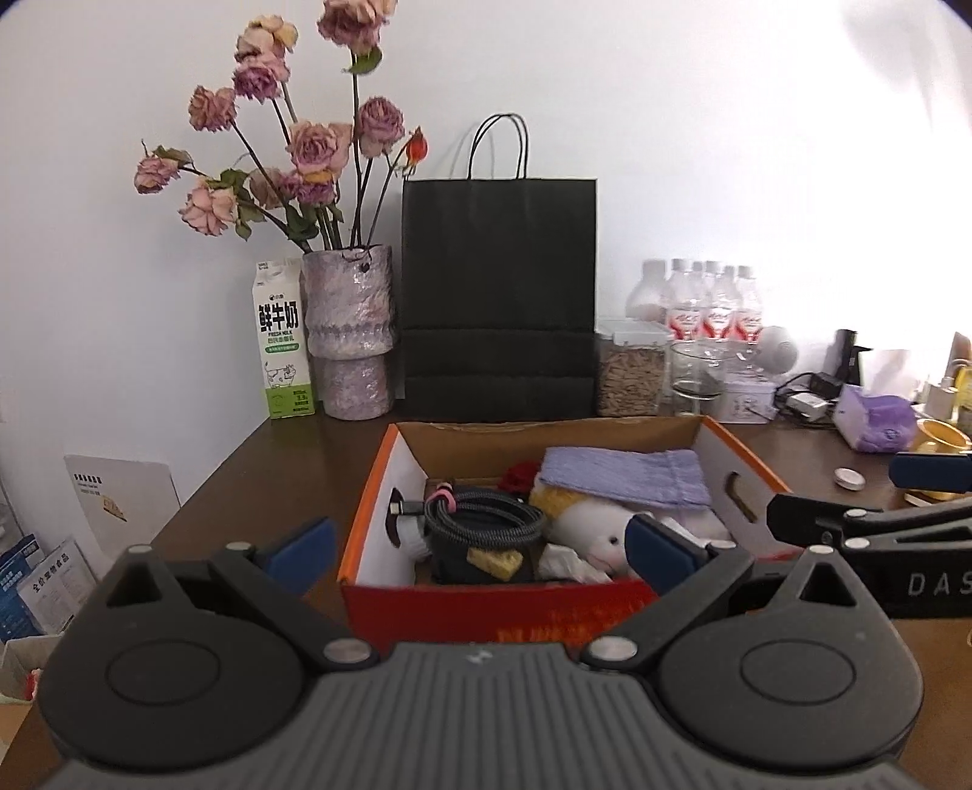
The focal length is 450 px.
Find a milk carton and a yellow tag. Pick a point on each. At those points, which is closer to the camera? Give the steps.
Milk carton: at (278, 308), depth ≈ 59.1 cm
Yellow tag: at (497, 563), depth ≈ 28.5 cm
Comparison: 28.5 < 59.1
Answer: yellow tag
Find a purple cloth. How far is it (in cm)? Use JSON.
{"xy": [666, 478], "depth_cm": 36.5}
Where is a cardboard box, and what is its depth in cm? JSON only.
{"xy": [389, 610], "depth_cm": 23.7}
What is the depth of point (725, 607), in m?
0.07
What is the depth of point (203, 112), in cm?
38.5
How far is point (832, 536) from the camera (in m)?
0.11
